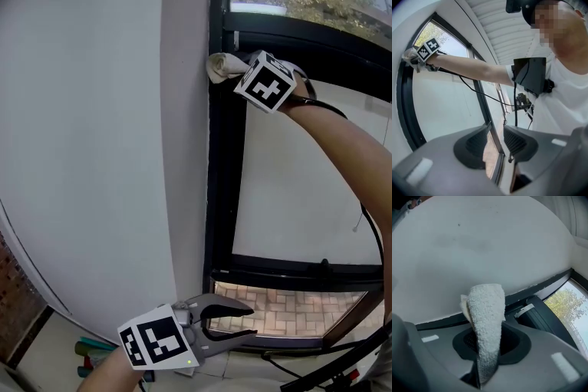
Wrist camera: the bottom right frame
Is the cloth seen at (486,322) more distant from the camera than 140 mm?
no
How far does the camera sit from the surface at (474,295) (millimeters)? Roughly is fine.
81 mm
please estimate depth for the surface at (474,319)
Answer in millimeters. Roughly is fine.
76 mm
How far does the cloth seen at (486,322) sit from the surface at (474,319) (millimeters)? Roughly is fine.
16 mm
